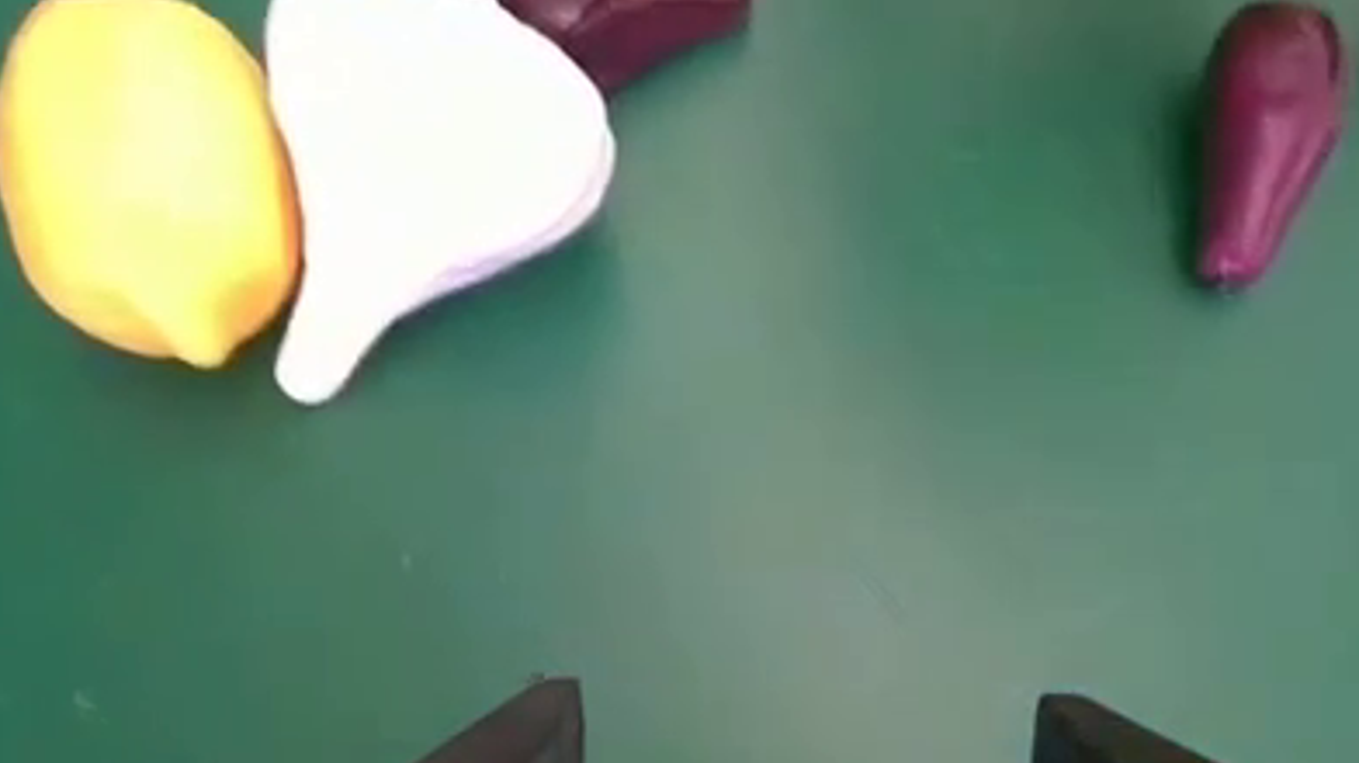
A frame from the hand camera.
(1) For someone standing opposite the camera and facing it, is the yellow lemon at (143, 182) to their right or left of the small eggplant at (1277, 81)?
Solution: right
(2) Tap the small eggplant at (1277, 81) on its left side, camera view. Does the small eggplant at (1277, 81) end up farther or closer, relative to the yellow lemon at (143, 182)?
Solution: farther
